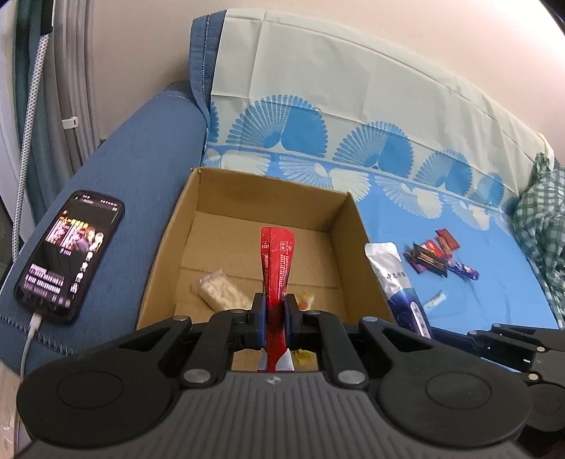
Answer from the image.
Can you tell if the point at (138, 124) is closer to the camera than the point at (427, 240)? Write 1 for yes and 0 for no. 1
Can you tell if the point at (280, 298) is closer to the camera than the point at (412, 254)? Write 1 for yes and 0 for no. 1
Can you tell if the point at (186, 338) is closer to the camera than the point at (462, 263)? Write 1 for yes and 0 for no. 1
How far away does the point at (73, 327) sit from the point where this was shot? 17.2 cm
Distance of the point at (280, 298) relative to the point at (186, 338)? 7.1 cm
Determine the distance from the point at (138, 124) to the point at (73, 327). 41.1 cm
